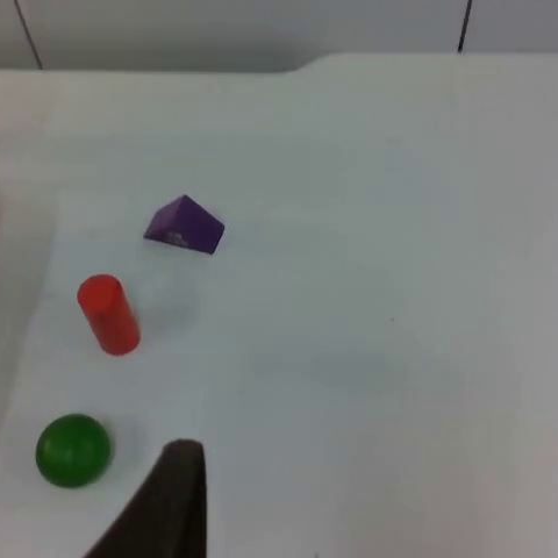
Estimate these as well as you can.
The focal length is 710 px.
Sliding the purple block at pixel column 184, row 224 over to the red cylinder would move it in the image in this vertical direction: down.
To reach the green ball, the purple block at pixel column 184, row 224 would have to move horizontally in the image, toward the left.
Vertical direction of the red cylinder from the green ball in the frame: up
